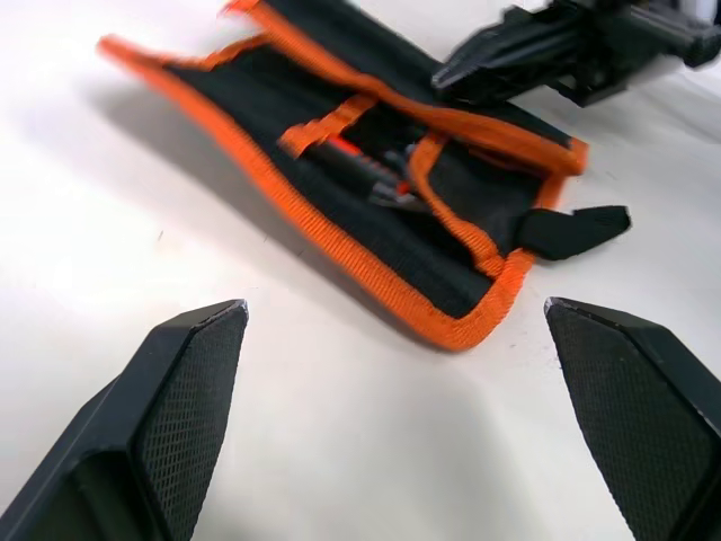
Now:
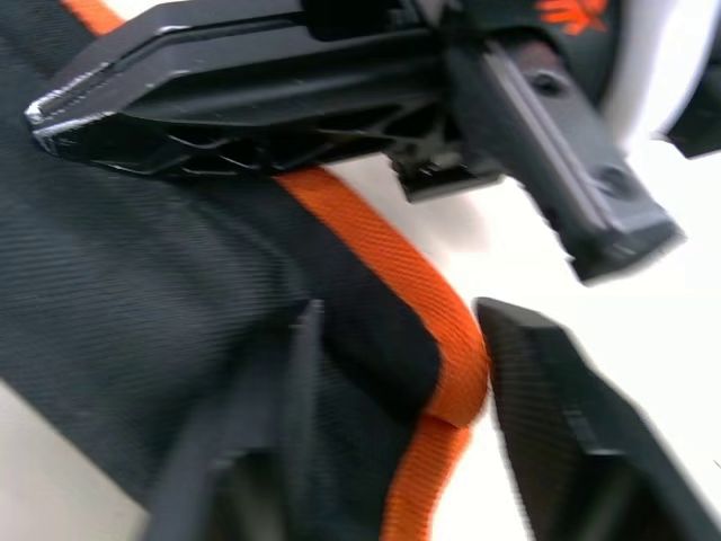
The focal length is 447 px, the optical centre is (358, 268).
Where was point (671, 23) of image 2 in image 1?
out of view
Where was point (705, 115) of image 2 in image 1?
out of view
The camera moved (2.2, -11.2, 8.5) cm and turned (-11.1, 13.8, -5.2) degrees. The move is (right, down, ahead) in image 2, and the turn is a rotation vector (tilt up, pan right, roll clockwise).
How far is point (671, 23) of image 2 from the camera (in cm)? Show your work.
In image 1: out of view, so can't triangulate
Depth by eye: about 7.4 cm
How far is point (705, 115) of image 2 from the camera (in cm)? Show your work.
In image 1: out of view, so can't triangulate
Depth by eye: about 9.4 cm
